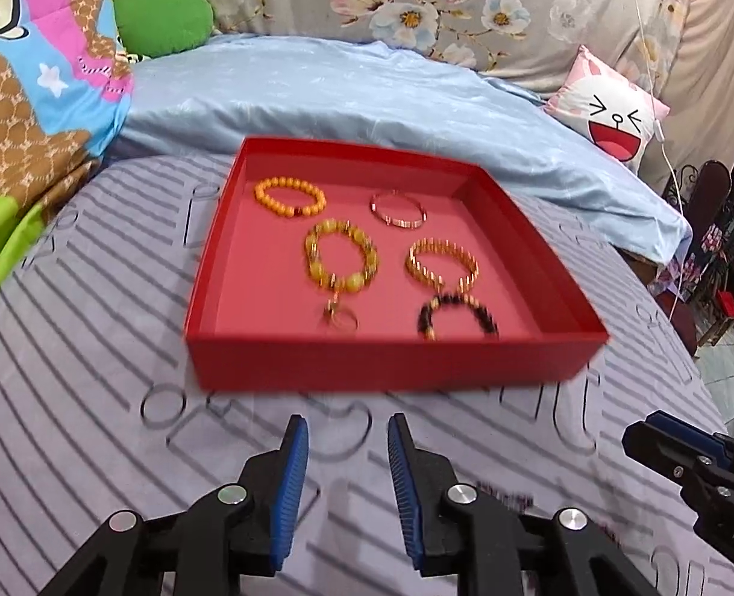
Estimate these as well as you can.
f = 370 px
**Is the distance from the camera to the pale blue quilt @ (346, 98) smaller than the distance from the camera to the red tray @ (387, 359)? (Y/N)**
N

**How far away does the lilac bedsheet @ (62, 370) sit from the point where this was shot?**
roughly 6.3 inches

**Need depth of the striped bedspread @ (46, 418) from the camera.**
roughly 5.4 inches

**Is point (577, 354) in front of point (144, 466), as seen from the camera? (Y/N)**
N

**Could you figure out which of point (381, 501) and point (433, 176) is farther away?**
point (433, 176)

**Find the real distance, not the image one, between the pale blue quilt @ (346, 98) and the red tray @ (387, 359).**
roughly 19.2 inches

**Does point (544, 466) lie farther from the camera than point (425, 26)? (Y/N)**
N

